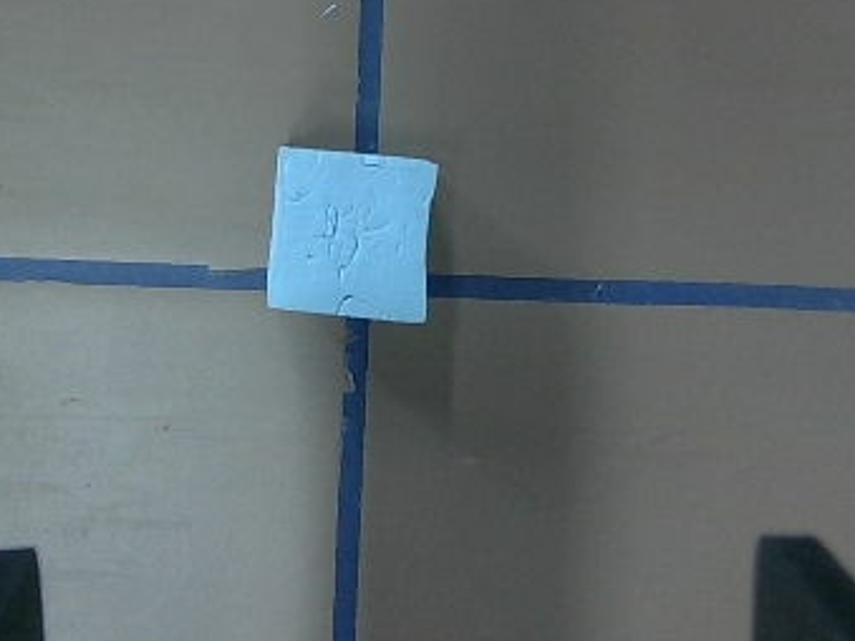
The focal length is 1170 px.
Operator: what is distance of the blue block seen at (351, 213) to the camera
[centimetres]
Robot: I'd say 42.9 cm.
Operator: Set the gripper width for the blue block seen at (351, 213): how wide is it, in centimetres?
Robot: My estimate is 5.5 cm.
